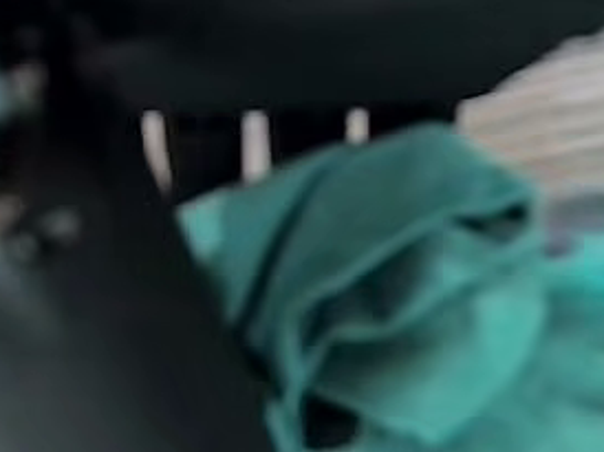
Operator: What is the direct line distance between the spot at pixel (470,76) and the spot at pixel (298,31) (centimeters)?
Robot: 2.3
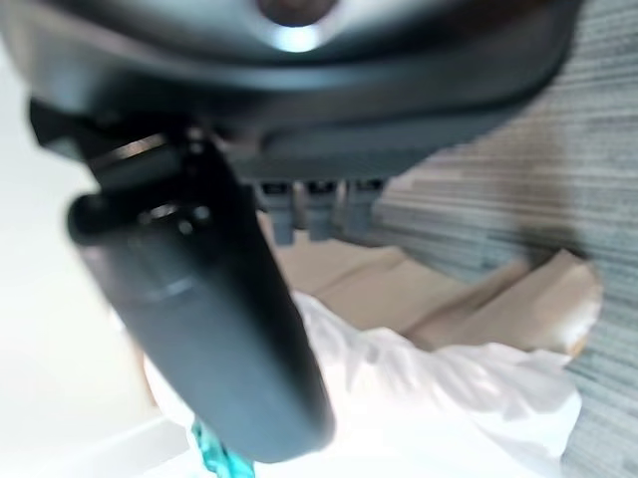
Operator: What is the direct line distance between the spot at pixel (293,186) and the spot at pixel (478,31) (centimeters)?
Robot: 8.3
